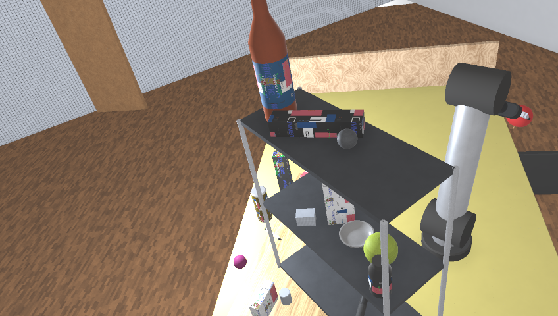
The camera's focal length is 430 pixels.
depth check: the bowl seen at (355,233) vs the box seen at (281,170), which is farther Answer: box
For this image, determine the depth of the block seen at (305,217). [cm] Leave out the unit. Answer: 105.9
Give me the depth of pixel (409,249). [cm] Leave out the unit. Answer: 97.2
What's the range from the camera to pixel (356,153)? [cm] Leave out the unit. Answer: 83.8
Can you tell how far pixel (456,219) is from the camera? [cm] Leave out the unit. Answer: 119.1
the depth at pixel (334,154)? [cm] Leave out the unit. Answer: 84.8
